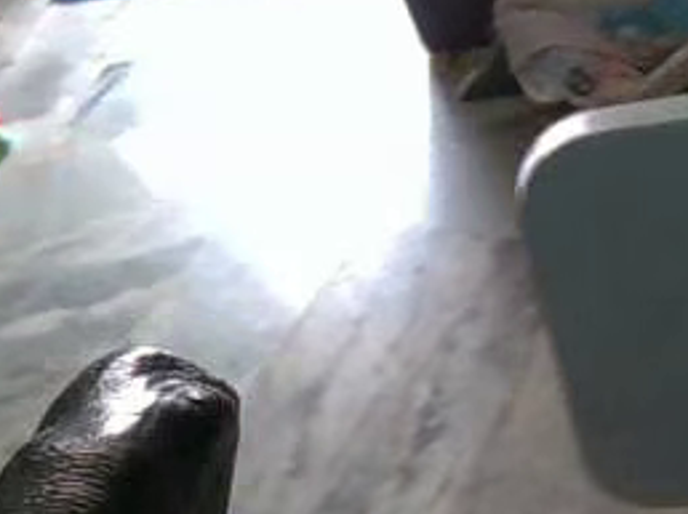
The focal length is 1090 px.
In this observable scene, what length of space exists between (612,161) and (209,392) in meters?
0.33

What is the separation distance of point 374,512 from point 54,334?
0.57m

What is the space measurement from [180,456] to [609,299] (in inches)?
14.17

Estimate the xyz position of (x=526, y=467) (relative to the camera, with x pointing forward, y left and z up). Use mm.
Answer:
(1097, -188, -217)

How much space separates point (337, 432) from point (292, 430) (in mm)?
54

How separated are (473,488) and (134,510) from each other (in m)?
1.05

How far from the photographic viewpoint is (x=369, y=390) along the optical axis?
124.3 cm

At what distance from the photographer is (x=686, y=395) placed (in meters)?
0.44

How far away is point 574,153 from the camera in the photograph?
0.41m

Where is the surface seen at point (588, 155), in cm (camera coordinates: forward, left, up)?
(40.5, -9.2, 3.8)

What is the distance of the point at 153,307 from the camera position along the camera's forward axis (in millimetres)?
1463

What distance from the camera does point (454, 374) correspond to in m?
1.23

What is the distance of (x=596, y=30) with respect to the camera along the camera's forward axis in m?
1.42

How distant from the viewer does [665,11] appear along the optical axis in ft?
4.71

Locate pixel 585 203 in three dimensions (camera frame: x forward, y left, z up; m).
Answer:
(0.412, -0.092, 0.020)

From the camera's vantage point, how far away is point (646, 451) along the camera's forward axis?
45.3 cm

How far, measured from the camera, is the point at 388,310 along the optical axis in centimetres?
134.8
